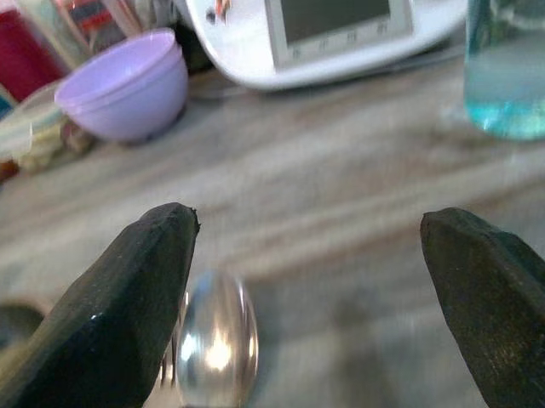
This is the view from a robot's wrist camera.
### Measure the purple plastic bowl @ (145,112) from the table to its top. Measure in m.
0.057

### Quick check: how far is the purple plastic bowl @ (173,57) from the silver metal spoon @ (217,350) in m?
0.304

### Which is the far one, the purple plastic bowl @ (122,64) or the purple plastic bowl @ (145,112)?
purple plastic bowl @ (122,64)

